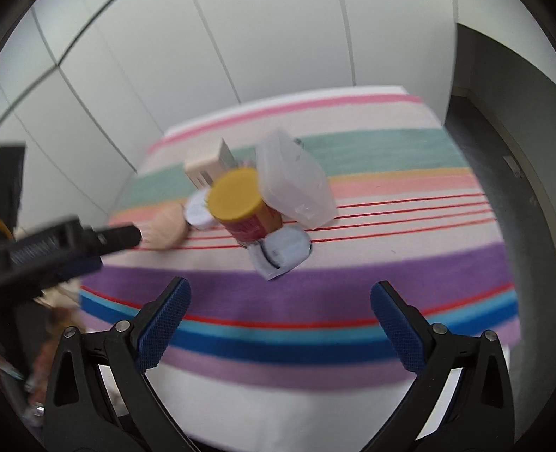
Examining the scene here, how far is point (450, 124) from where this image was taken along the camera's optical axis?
0.81 meters

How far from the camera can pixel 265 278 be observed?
7.50 inches

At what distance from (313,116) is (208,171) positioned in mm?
185

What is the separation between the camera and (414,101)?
279mm

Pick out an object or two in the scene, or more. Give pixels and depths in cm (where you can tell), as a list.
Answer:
- white round tin (198,211): 24.2 cm
- cream box (211,165): 24.1 cm
- clear plastic case (295,179)
- yellow lid (242,208): 16.6 cm
- striped cloth (401,165): 21.7 cm

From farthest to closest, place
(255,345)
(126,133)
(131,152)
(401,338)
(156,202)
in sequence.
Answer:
(131,152)
(126,133)
(156,202)
(255,345)
(401,338)

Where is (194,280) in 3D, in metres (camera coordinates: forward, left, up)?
(0.209, 0.086, -0.057)

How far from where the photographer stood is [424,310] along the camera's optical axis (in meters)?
0.14

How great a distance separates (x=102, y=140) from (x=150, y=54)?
693 mm

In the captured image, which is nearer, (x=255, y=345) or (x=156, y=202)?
(x=255, y=345)

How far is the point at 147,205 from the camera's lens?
29.9cm

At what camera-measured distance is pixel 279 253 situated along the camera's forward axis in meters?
0.19

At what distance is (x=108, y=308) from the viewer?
21.6 centimetres

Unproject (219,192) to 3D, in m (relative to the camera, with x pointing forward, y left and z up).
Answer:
(0.180, 0.050, 0.029)

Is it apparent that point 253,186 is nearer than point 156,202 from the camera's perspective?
Yes

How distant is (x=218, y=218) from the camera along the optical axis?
17.0 cm

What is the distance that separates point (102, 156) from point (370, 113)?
1389 millimetres

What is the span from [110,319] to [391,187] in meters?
0.38
